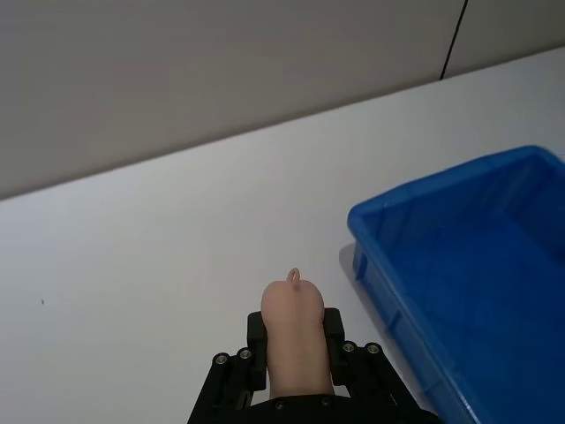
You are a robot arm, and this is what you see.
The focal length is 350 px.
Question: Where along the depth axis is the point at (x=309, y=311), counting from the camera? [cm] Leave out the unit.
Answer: 15.9

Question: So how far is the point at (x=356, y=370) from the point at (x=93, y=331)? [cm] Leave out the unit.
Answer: 21.0

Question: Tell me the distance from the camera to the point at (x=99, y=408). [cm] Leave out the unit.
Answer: 22.8

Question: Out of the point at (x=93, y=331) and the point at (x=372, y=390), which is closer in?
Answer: point at (x=372, y=390)

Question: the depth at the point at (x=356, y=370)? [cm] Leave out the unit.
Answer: 14.1

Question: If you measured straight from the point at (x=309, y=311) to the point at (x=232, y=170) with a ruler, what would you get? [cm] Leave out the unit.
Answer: 22.3

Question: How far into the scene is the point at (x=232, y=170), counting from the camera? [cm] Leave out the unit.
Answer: 35.5

